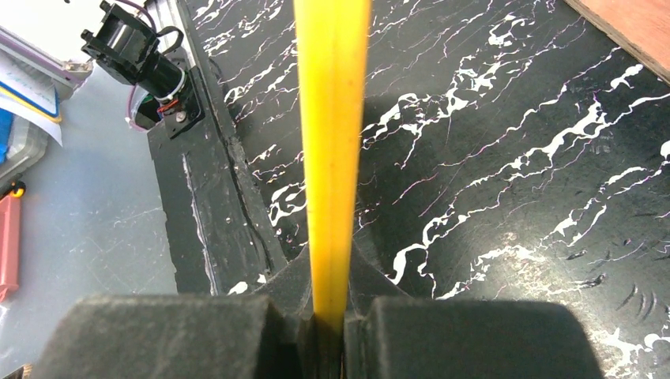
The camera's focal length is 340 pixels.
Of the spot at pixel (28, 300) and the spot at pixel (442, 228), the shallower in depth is the spot at pixel (442, 228).
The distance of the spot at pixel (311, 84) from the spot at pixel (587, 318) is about 29.5 centimeters.
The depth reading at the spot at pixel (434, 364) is 3.0 centimeters.
